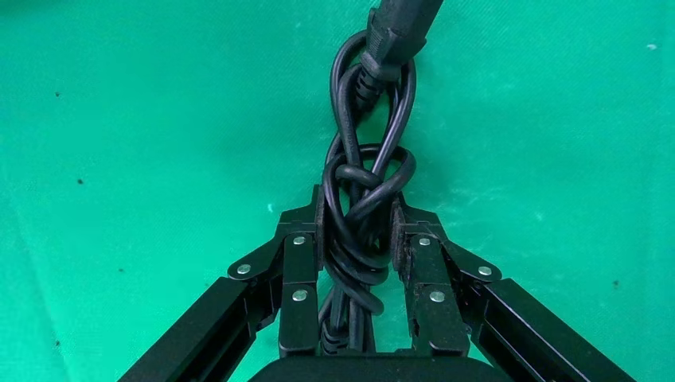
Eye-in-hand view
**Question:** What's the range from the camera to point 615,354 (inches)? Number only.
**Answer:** 7.8

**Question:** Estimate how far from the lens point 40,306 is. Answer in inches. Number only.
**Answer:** 8.3

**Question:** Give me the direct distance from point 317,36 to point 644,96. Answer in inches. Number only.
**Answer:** 6.2

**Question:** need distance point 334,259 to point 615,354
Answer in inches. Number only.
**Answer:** 7.1

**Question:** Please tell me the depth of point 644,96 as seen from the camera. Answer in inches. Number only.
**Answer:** 6.4

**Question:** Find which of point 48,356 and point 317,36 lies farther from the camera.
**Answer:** point 48,356

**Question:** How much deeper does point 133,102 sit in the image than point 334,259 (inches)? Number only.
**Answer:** 1.1

